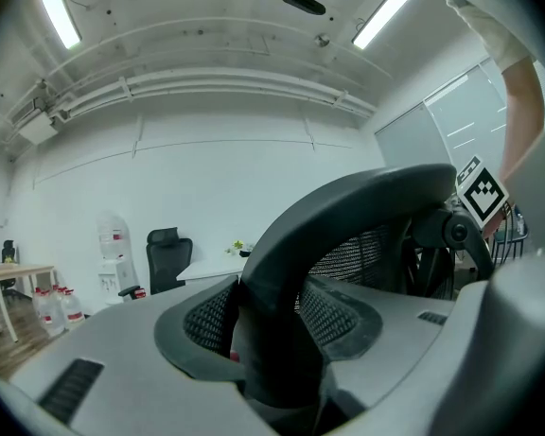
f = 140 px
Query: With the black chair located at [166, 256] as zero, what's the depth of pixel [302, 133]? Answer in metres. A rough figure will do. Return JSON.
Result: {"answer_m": 0.8}
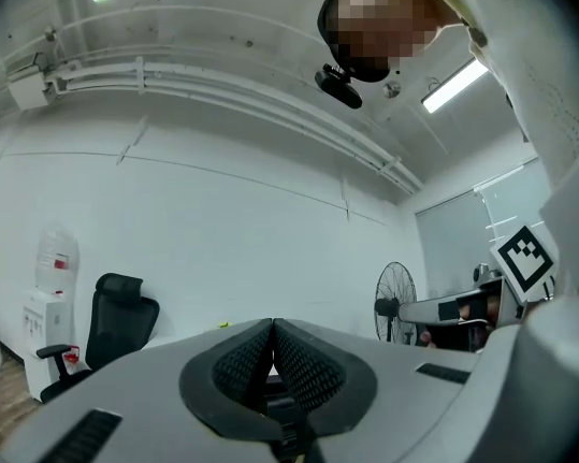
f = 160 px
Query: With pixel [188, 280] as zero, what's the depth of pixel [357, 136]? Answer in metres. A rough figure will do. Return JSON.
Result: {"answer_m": 0.7}
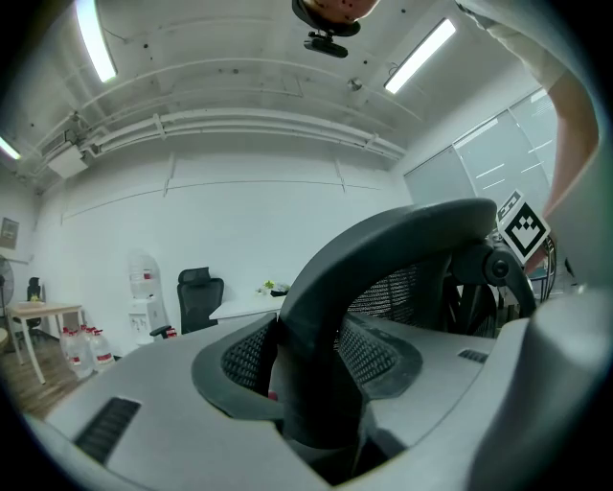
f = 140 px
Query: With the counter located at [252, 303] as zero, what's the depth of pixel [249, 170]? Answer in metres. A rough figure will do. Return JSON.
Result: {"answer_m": 0.6}
